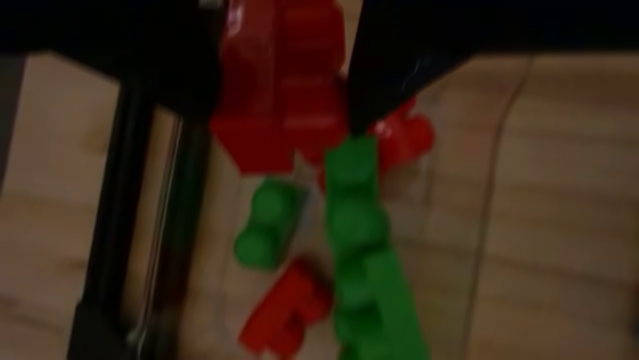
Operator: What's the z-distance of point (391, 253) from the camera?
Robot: Close to 17.9 centimetres.
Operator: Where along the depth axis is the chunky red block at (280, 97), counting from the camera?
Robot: Depth: 9.2 centimetres.
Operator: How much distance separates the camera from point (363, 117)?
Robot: Maybe 8.9 centimetres.
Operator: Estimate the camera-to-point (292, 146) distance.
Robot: 10.1 centimetres.
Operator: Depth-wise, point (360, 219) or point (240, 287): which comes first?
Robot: Pretty sure it's point (360, 219).
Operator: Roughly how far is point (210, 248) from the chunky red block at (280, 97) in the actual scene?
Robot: Estimated: 20.0 centimetres.
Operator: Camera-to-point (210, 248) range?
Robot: 26.0 centimetres or so.
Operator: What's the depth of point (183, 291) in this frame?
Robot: Point (183, 291) sits about 26.0 centimetres away.
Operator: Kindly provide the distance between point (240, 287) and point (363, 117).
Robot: It comes to 20.8 centimetres.
